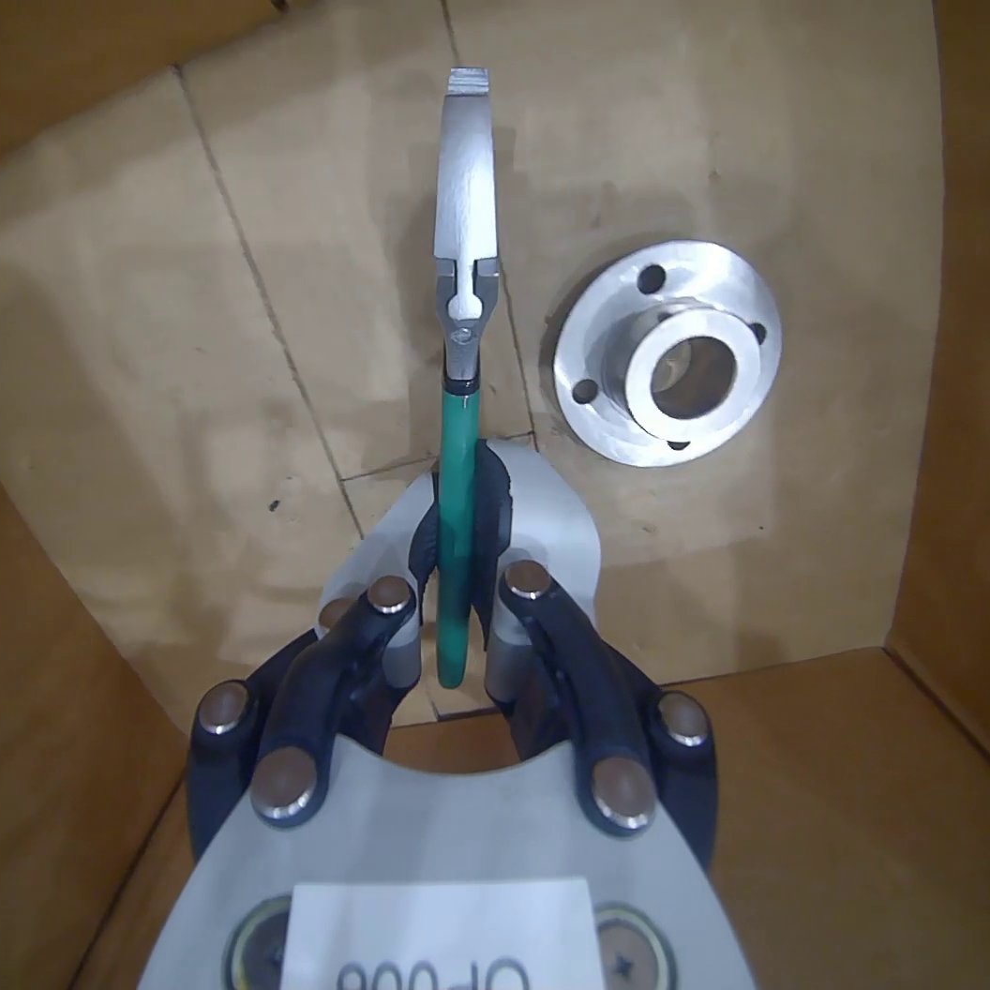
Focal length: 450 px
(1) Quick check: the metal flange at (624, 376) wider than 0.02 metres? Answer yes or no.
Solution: yes
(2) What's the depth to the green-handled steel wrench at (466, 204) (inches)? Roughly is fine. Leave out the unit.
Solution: 3
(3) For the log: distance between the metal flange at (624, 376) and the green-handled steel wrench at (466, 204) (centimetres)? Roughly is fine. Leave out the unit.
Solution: 5
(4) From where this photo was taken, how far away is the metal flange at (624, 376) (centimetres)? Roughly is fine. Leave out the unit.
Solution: 10
